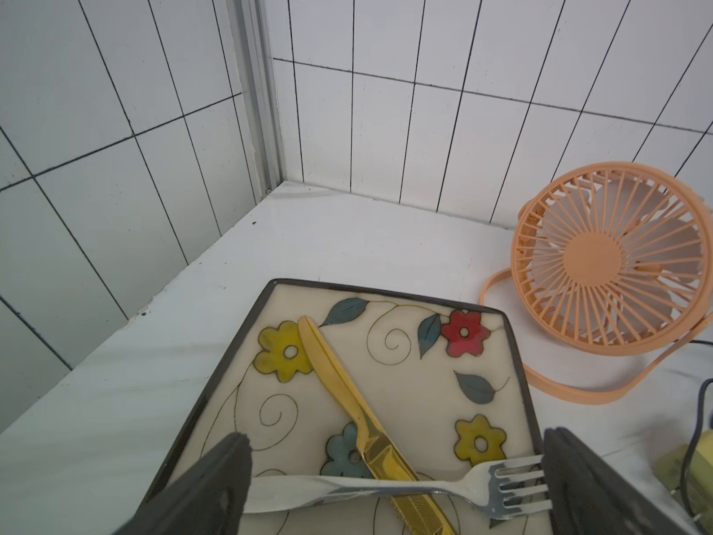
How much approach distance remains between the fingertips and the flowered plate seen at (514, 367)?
11.5 cm
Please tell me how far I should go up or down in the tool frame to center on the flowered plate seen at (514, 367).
down: 8.2 cm
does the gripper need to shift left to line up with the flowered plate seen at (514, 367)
no
